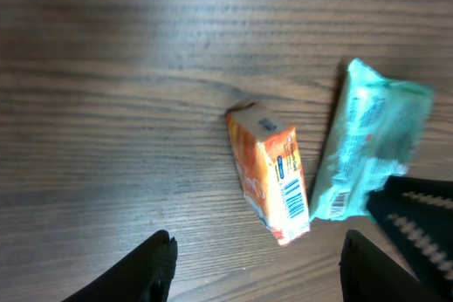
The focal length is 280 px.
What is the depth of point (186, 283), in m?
0.224
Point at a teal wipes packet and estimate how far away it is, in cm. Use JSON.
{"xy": [385, 105], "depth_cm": 19.4}
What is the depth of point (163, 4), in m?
0.148
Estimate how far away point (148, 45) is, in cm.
15.3
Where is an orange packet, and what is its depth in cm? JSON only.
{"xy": [263, 137], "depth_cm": 14.1}
